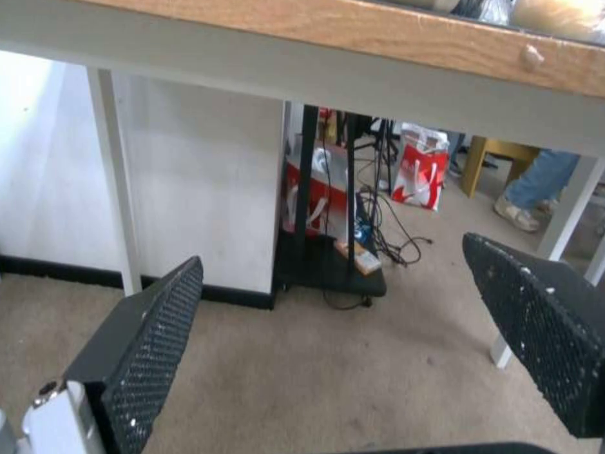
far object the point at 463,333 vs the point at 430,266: The point at 430,266
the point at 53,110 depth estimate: 0.86m
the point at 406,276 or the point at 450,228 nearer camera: The point at 406,276
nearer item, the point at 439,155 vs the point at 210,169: The point at 210,169
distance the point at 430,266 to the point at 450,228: 0.40m
